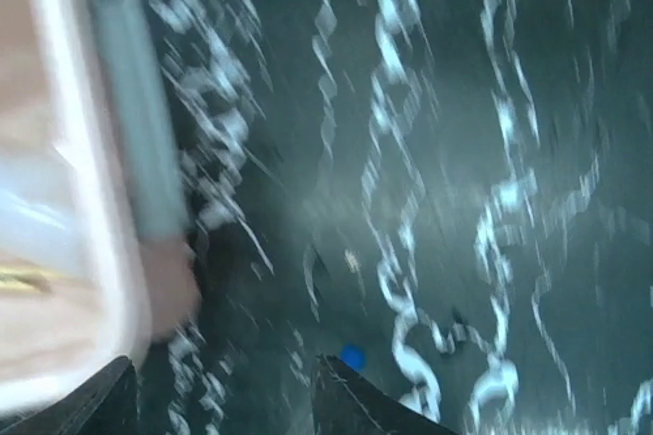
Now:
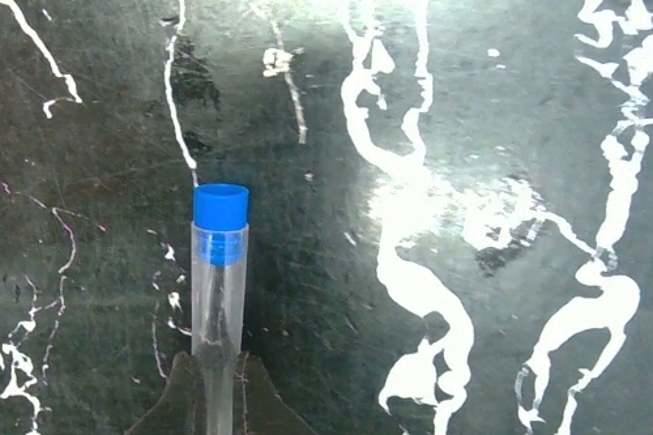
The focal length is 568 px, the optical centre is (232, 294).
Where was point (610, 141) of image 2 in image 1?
[493, 301]
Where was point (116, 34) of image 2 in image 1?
[288, 244]
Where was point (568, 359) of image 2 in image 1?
[489, 407]
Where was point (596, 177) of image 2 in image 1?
[489, 316]
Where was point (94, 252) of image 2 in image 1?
[262, 333]
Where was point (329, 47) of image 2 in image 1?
[373, 255]
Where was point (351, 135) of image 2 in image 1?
[381, 290]
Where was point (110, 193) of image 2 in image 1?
[274, 307]
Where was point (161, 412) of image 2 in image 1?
on the gripper
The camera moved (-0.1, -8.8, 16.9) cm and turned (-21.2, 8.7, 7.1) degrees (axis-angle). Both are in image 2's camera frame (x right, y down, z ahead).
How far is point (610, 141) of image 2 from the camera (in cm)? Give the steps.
Match in image 1: (493, 301)
Lens distortion: small
Corrected for the turn = (493, 301) rotated by (21.2, -8.7, -7.1) degrees = (395, 59)
Shift in x = 395 - 610 = -215 px
Pixels from centre = 395 - 232 = 163 px
Depth = (focal length * move right - pixels from centre * move ahead) / shift = (568 * (-0.1) - 163 * 16.9) / (-215) = (-56.8 - 2754.7) / (-215) = -2811.5 / (-215) = 13.1 cm
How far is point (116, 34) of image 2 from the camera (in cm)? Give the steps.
Match in image 1: (288, 244)
Lens distortion: small
Corrected for the turn = (288, 244) rotated by (21.2, -8.7, -7.1) degrees = (181, 13)
Shift in x = 181 - 116 = 65 px
Pixels from centre = 181 - 232 = -51 px
Depth = (focal length * move right - pixels from centre * move ahead) / shift = (568 * (-0.1) - (-51) * 16.9) / 65 = (-56.8 - (-861.9)) / 65 = 805.1 / 65 = 12.4 cm
